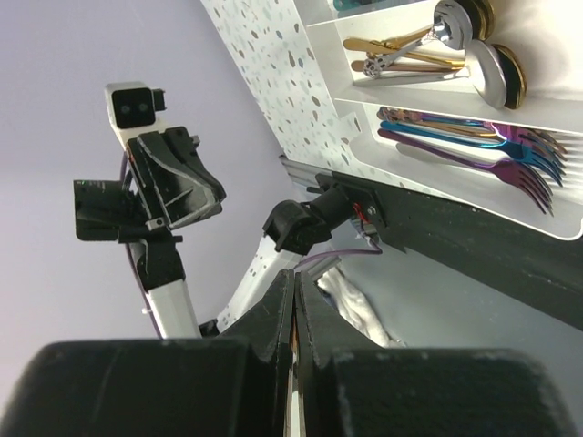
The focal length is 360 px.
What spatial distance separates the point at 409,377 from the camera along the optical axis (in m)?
0.032

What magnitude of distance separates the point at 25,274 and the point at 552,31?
2.917 ft

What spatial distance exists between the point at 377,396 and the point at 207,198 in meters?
0.299

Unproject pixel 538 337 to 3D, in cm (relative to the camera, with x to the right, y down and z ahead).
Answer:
(26.4, 12.5, 39.0)

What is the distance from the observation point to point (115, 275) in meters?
0.781

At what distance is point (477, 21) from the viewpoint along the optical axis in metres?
0.206

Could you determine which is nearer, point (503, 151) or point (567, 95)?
point (567, 95)

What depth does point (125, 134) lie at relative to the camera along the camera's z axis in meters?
0.372

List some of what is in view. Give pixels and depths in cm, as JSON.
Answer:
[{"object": "spoons", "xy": [460, 35], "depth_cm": 22.2}, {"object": "forks", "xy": [493, 145], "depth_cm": 27.8}]

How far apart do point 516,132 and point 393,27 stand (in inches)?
5.31

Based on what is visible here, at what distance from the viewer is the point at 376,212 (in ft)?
1.805

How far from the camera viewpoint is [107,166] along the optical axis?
721mm

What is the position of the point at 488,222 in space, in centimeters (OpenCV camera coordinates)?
(18.6, -0.2, 34.9)

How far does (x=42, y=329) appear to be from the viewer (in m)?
0.756

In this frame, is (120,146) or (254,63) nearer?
(254,63)

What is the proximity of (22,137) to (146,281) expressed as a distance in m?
0.443

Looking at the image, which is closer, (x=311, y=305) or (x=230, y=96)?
(x=311, y=305)

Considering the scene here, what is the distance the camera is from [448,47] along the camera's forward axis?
26.1 cm
